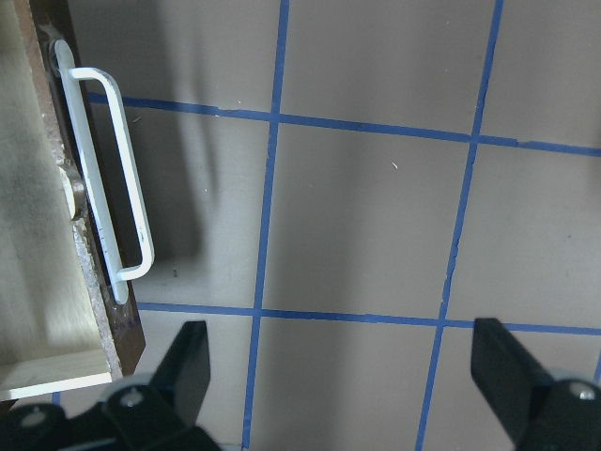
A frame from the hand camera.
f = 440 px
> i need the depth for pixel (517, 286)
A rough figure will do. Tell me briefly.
Somewhere near 57 cm.
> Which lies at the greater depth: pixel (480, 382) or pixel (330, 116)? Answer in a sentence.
My answer is pixel (330, 116).
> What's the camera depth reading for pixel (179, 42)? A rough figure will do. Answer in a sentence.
I'd say 46 cm.
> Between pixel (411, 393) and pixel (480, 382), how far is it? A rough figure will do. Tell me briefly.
49 cm
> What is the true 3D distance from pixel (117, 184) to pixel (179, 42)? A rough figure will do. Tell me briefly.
Looks like 17 cm.
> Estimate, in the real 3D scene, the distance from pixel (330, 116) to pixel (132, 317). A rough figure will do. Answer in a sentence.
That's roughly 30 cm.
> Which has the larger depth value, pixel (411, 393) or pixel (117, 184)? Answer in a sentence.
It's pixel (411, 393).
